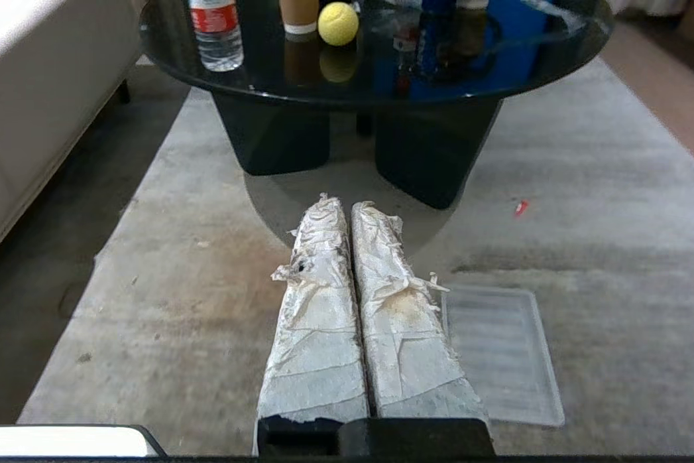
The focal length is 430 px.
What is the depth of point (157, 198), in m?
1.14
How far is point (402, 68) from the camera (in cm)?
65.8
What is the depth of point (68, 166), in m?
1.26
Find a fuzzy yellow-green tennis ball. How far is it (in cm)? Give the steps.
Location: (333, 25)
Opposite edges: (317, 23), (358, 23)
Apparent span = 358 - 317 = 41 px
Real span ≈ 6.6 cm
Distance = focal length · real span / apparent span = 430 · 6.6 / 41 = 69.2 cm
